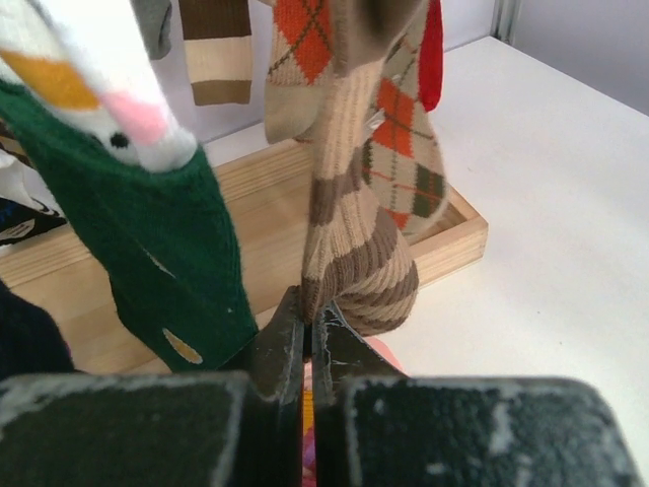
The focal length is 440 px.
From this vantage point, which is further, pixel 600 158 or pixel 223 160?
pixel 223 160

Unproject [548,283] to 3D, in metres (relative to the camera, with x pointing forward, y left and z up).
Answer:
(0.427, -0.217, -0.039)

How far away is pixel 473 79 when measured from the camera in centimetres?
67.7

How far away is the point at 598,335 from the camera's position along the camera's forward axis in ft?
1.268

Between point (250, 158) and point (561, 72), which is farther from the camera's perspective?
point (561, 72)

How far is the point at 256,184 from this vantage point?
547 mm

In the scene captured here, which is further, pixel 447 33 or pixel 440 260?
pixel 447 33

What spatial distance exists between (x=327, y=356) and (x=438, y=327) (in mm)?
345

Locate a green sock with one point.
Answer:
(170, 245)

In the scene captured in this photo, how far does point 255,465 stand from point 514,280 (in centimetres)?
43.5

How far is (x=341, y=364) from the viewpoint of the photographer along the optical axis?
8.2 cm

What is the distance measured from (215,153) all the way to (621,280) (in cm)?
52.1

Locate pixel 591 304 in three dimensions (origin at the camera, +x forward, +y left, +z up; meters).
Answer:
(0.406, -0.247, -0.057)

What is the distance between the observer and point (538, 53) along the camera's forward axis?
2.392 ft

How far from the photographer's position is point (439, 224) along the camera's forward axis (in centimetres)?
47.0

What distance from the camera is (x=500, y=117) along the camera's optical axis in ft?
1.993

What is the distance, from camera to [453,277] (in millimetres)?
443

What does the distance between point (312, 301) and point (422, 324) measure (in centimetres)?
31.7
